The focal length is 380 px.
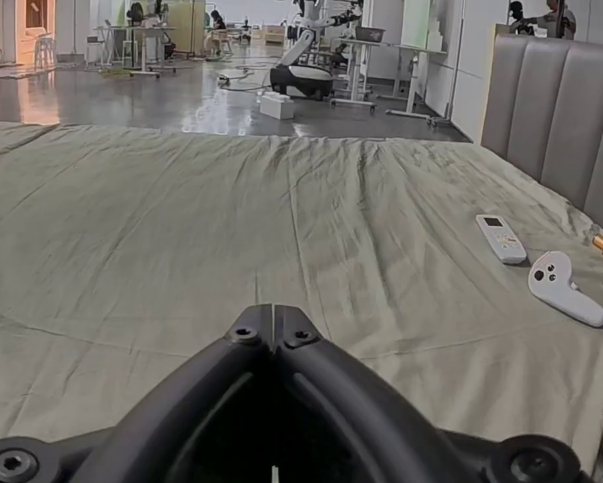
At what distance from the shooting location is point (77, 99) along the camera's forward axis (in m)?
3.524

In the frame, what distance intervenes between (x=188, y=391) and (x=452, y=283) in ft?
1.542

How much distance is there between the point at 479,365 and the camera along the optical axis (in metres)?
0.367

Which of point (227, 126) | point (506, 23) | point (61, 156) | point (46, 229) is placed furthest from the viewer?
point (227, 126)

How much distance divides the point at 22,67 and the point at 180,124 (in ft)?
16.056

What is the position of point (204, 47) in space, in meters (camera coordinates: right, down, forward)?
(-1.778, -3.508, 6.113)

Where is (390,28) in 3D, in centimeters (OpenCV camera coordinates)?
(141.1, -312.4, 495.5)

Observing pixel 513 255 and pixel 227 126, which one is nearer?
pixel 513 255

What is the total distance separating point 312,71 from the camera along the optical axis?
3.843m

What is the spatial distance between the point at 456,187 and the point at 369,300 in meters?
0.443

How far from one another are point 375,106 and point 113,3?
5677 millimetres

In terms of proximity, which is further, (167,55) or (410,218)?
(167,55)

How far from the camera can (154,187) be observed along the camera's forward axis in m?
0.657

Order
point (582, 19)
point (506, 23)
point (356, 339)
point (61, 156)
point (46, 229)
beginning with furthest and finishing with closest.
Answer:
point (582, 19)
point (506, 23)
point (61, 156)
point (46, 229)
point (356, 339)

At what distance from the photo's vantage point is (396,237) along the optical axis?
58.3 cm

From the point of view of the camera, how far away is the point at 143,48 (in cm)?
504.2

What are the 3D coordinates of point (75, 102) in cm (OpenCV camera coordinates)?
(-250.5, -142.1, 346.7)

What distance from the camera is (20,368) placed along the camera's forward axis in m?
0.287

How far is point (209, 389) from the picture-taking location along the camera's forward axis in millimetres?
77

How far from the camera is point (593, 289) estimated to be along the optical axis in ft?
1.526

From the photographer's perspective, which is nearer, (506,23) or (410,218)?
(410,218)

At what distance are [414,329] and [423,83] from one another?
4393 mm

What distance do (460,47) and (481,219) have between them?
3.055 m
